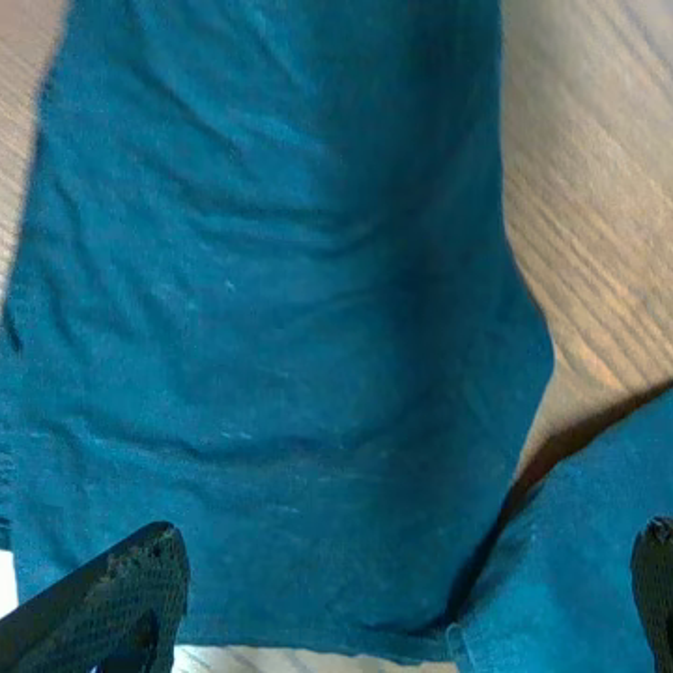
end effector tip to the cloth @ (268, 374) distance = 26.5 centimetres
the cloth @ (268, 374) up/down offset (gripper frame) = down by 10.0 centimetres
